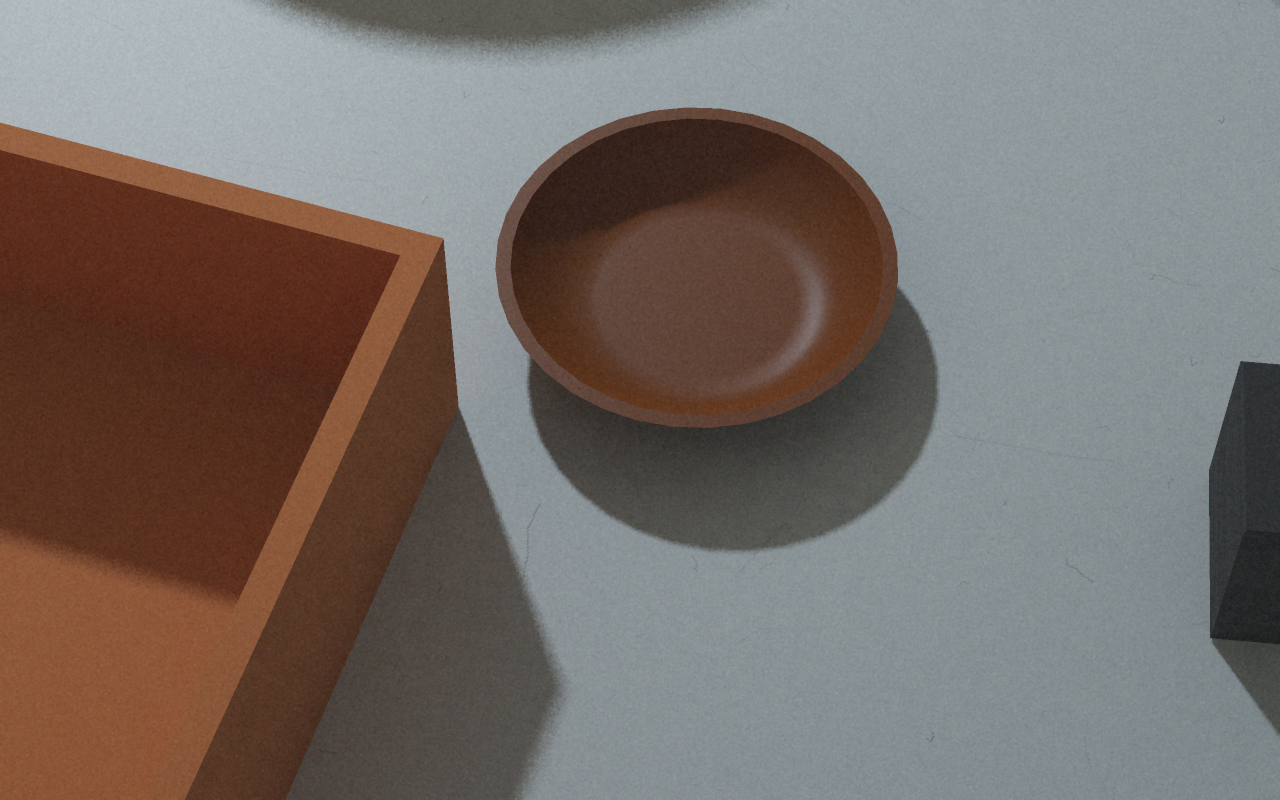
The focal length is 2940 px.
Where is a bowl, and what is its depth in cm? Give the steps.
Position in the image: (696, 267)
Edges: (496, 261), (897, 274)
Size in pixels = sqrt((897 - 496)^2 + (274 - 261)^2) = 401 px
Physical size: about 7.9 cm
Distance = focal length * physical size / size in pixels = 2940 * 7.9 / 401 = 57.9 cm
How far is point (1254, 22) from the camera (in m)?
0.636
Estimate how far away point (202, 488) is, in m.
0.564
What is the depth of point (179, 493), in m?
0.563
